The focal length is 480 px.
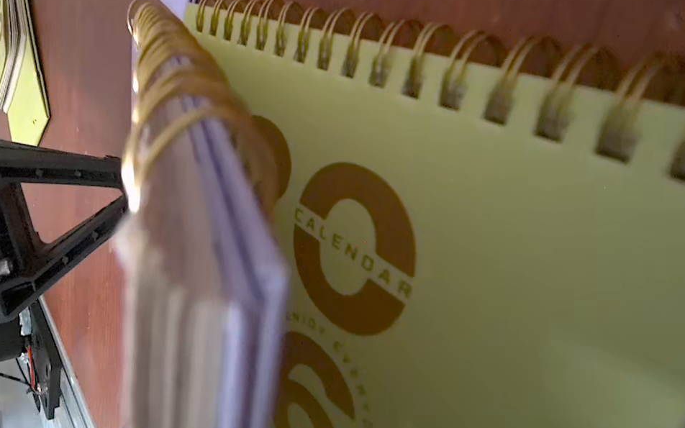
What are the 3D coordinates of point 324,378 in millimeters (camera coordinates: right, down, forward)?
(-7, 40, 136)

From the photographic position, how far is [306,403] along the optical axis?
142 millimetres

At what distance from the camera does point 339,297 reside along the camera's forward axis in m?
0.128

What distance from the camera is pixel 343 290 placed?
0.128 metres

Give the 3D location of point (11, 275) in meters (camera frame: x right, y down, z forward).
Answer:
(-0.142, 0.027, 0.182)

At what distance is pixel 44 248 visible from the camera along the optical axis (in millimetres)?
201

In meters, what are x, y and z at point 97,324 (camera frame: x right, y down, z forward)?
(-0.157, 0.069, 0.289)

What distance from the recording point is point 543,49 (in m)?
0.097

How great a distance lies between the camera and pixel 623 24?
0.296 feet

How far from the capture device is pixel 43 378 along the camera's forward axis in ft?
1.286

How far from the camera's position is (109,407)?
0.292 m

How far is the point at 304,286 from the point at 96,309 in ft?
0.710

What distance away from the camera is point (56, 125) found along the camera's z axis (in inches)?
12.33
